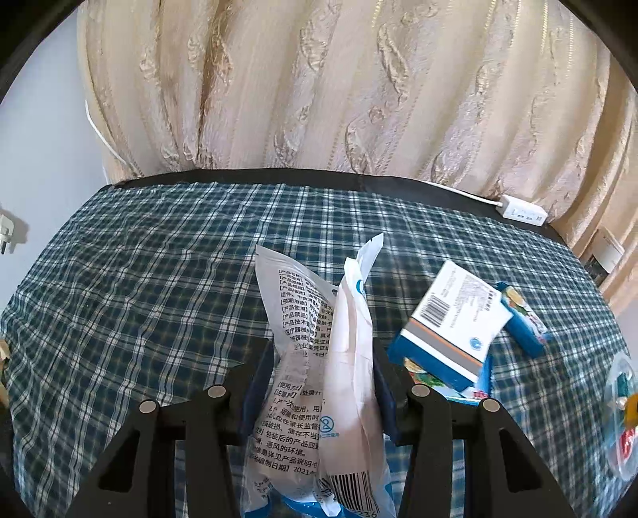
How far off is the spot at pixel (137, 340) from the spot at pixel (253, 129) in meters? 0.354 meters
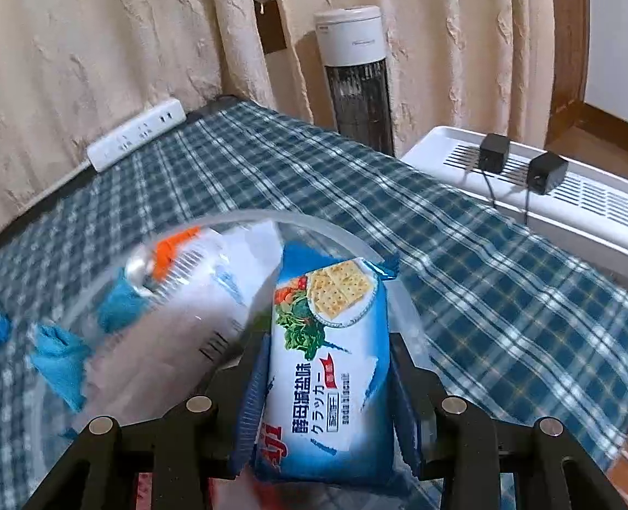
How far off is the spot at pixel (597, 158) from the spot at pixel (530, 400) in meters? 2.090 meters
